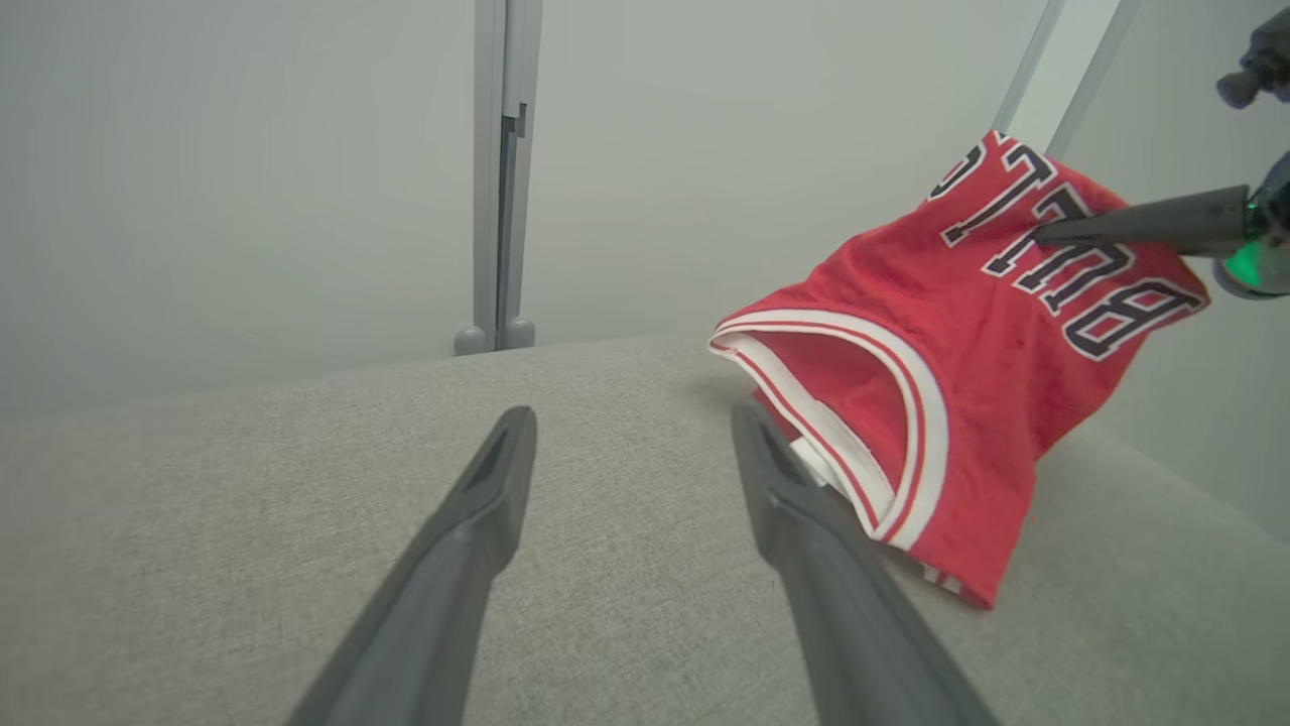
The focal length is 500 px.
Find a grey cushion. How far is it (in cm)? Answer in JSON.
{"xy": [213, 517], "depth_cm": 19.4}
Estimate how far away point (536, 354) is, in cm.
36.4
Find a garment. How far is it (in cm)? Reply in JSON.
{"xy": [947, 346], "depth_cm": 25.8}
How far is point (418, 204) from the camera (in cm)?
52.5
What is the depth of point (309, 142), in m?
0.445
